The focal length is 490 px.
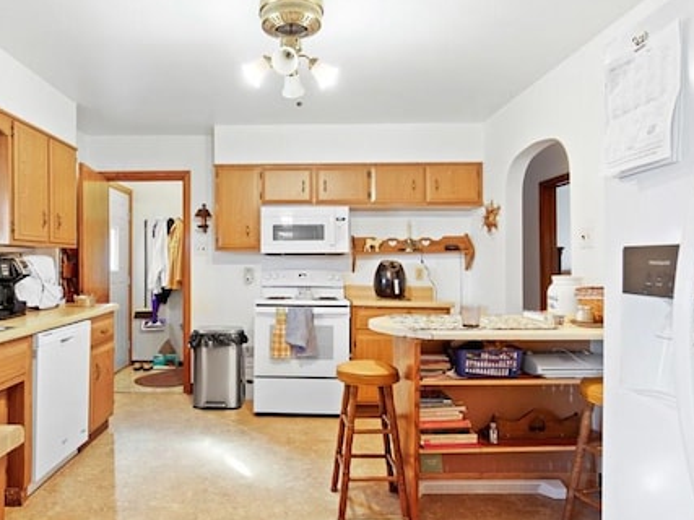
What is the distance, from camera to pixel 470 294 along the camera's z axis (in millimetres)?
4494

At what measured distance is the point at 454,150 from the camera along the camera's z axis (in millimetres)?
4332

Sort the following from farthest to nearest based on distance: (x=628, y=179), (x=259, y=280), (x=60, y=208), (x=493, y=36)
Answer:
(x=259, y=280) → (x=60, y=208) → (x=493, y=36) → (x=628, y=179)

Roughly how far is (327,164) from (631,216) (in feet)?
10.3

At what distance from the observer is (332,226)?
414 centimetres

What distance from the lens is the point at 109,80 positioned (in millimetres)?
3009

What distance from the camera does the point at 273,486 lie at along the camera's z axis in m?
2.57

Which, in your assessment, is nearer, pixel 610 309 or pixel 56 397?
pixel 610 309

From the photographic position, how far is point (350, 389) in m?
2.40

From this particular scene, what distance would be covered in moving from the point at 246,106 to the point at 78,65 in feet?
3.99

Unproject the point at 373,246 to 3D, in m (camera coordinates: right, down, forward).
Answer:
(0.21, -0.12, 4.40)

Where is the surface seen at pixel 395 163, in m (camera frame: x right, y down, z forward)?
(0.39, -0.82, 4.28)

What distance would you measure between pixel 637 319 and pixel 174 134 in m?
4.02

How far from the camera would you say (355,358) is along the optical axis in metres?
3.92

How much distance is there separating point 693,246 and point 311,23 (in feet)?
5.91

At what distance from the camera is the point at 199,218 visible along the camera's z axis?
14.3 ft

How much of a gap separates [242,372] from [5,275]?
78.5 inches

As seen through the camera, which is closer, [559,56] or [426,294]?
[559,56]

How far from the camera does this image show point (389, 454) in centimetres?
247

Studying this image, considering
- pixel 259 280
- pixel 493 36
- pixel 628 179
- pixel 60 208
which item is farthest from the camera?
pixel 259 280

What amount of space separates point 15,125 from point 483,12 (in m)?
2.61

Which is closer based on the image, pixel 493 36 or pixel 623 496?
pixel 623 496

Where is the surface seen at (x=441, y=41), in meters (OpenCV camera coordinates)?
(0.49, -1.17, 2.72)
